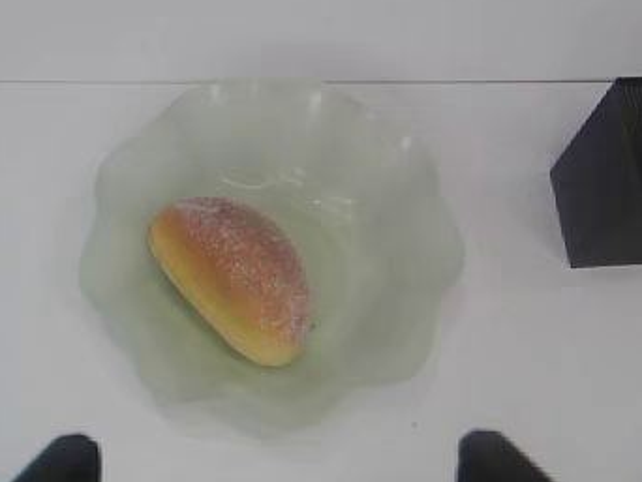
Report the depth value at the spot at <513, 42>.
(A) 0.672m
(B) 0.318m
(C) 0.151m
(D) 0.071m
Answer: A
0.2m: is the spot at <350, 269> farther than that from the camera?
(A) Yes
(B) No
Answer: A
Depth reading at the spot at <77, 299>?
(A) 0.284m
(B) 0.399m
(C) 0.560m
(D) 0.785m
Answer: C
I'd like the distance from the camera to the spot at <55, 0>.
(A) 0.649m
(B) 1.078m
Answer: A
